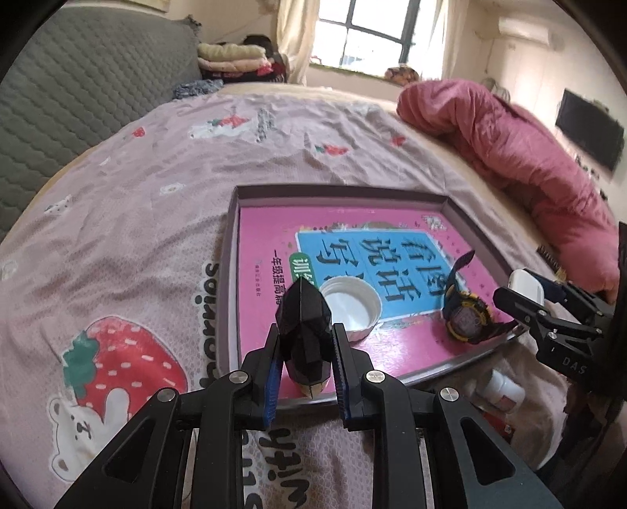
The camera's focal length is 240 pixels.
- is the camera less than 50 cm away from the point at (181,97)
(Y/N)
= N
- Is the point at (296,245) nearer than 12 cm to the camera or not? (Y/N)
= N
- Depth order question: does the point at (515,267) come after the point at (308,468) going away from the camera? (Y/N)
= Y
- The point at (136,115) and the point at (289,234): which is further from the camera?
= point at (136,115)
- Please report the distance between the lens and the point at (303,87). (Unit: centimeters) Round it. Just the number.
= 124
